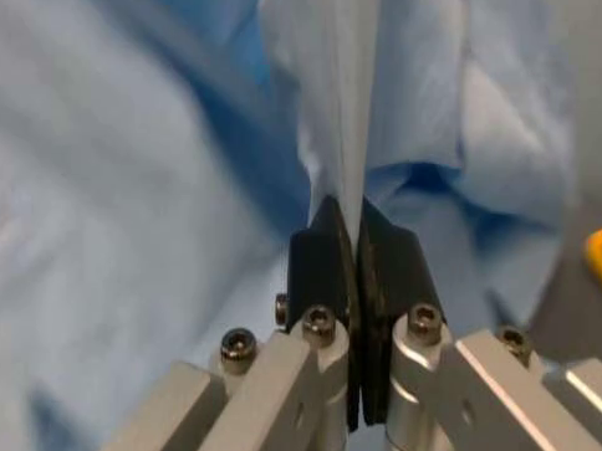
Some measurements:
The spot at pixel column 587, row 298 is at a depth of 26.7 centimeters.
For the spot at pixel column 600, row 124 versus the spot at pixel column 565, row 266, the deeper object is the spot at pixel column 600, row 124.
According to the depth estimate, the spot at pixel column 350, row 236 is 12.0 centimeters from the camera.
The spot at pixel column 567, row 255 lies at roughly 29.8 centimeters from the camera.
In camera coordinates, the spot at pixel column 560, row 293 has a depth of 26.9 centimeters.
